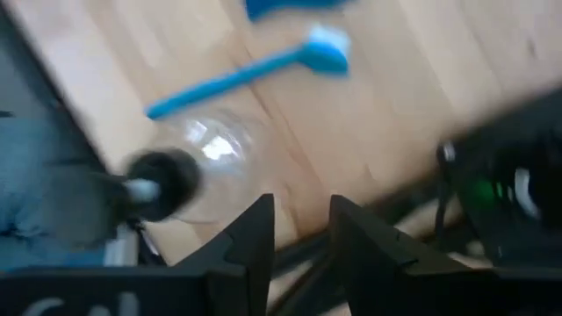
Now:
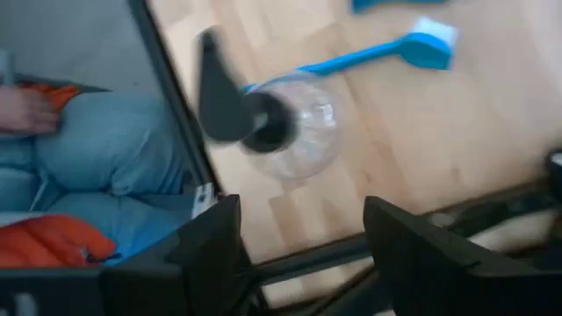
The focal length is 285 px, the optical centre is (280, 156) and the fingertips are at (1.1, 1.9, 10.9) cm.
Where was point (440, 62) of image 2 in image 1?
[338, 69]
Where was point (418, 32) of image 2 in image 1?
[314, 42]
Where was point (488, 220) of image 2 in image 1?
[399, 212]
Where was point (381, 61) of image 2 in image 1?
[284, 69]
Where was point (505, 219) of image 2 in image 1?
[412, 209]
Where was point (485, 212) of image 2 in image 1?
[395, 205]
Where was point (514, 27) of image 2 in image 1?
[398, 29]
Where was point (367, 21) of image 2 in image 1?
[266, 27]
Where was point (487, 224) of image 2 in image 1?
[399, 216]
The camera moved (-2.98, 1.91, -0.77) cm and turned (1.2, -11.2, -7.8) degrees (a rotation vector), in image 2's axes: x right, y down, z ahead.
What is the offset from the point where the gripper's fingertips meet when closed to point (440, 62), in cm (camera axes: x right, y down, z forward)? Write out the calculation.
In image 1: (338, 69)
Lens distortion: small
Corrected for the turn = (338, 69) rotated by (-1.2, 11.2, 7.8) degrees = (410, 83)
Parallax in x = 410 - 440 = -30 px
Pixels from centre = 410 - 280 = 130 px
Depth = (focal length * move right - pixels from centre * move ahead) / parallax = (285 * (-2.98) - 130 * (-0.77)) / (-30) = (-849.3 - (-100.1)) / (-30) = -749.2 / (-30) = 25.0 cm
Right of the camera: about 14.2 cm
Down from the camera: about -8.3 cm
Offset = (right, down, depth) - fingertips = (14.2, -8.3, 25.0) - (1.1, 1.9, 10.9) = (13.1, -10.2, 14.1) cm
If I closed now, would that point be between the fingertips? no
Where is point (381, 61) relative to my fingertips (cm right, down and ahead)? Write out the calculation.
In image 1: (284, 69)
Lens distortion: small
Corrected for the turn = (284, 69) rotated by (-1.2, 11.2, 7.8) degrees = (352, 79)
Parallax in x = 352 - 381 = -29 px
Pixels from centre = 352 - 280 = 72 px
Depth = (focal length * move right - pixels from centre * move ahead) / parallax = (285 * (-2.98) - 72 * (-0.77)) / (-29) = (-849.3 - (-55.44)) / (-29) = -793.86 / (-29) = 27.4 cm
Right of the camera: about 9.8 cm
Down from the camera: about -9.3 cm
Offset = (right, down, depth) - fingertips = (9.8, -9.3, 27.4) - (1.1, 1.9, 10.9) = (8.7, -11.2, 16.5) cm
If I closed now, would that point be between the fingertips? no
